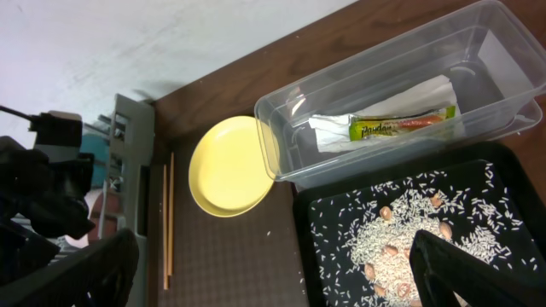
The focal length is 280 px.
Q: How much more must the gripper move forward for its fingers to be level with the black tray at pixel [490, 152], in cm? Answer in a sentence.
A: The forward offset of the black tray at pixel [490, 152] from the gripper's fingertips along the gripper's axis is 23.7 centimeters.
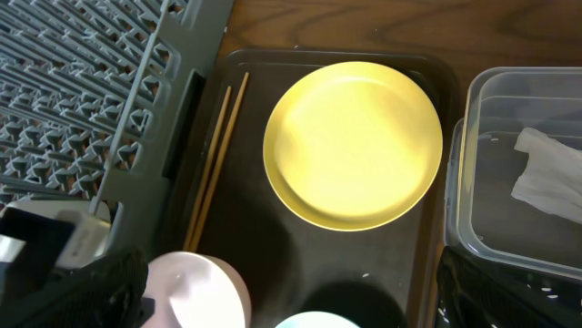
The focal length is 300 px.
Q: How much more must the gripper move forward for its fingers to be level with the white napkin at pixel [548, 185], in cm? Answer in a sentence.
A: The forward offset of the white napkin at pixel [548, 185] from the gripper's fingertips along the gripper's axis is 14.7 centimeters.
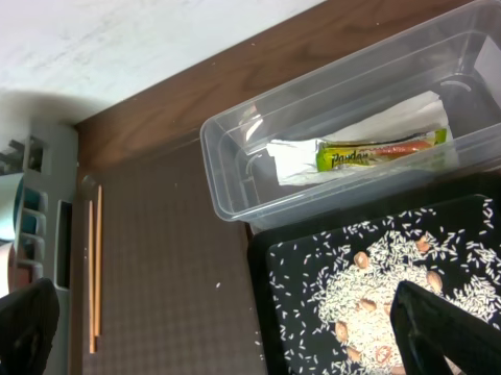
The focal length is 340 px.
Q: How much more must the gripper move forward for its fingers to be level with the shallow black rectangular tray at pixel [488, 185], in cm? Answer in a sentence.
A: The forward offset of the shallow black rectangular tray at pixel [488, 185] from the gripper's fingertips along the gripper's axis is 23.7 centimeters.
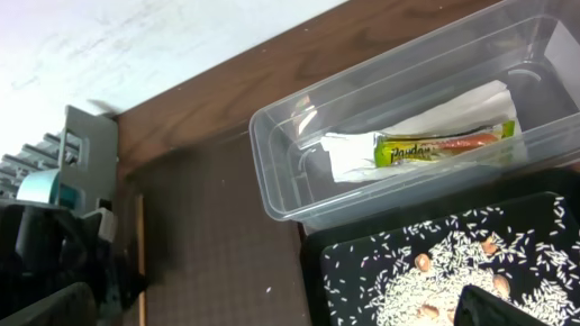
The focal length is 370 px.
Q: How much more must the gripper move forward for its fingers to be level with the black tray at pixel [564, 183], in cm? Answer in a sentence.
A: The forward offset of the black tray at pixel [564, 183] from the gripper's fingertips along the gripper's axis is 23.5 centimeters.
